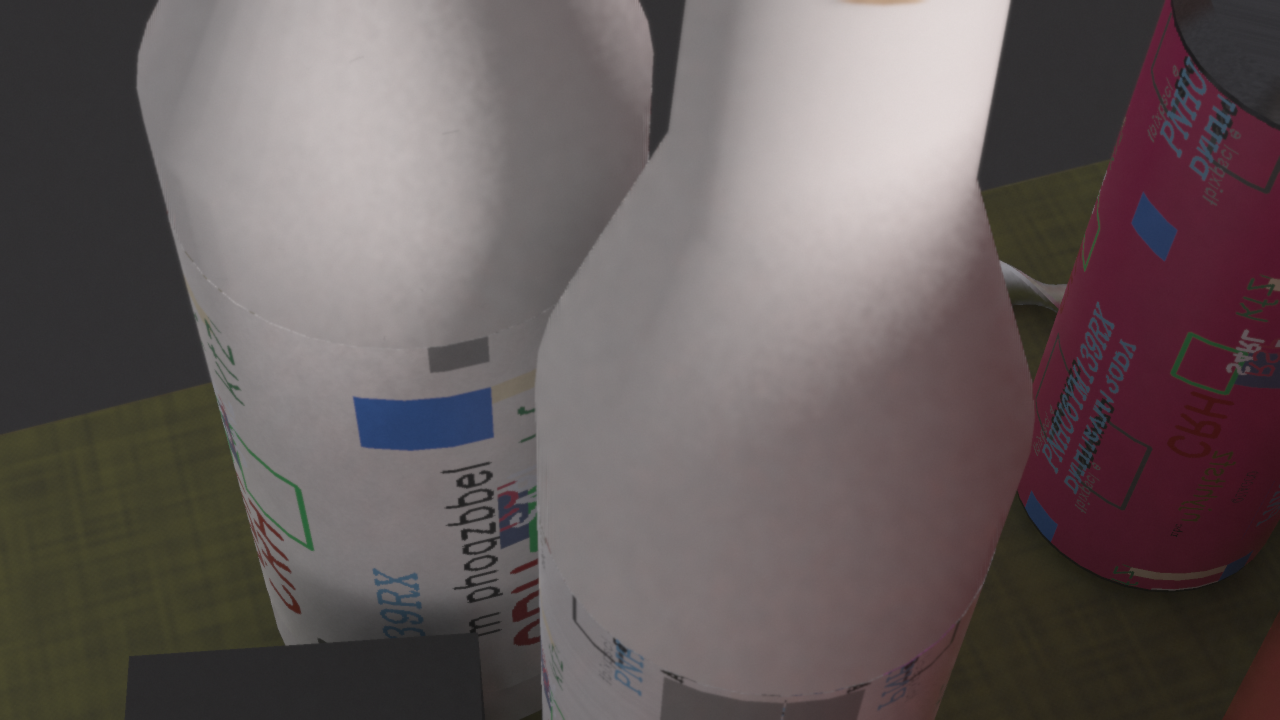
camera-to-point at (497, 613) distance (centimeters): 31.5
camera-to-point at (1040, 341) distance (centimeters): 40.6
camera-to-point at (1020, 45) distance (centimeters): 161.2
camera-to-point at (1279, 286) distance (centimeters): 29.0
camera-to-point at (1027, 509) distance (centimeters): 37.4
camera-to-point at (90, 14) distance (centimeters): 160.0
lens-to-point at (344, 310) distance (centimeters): 24.5
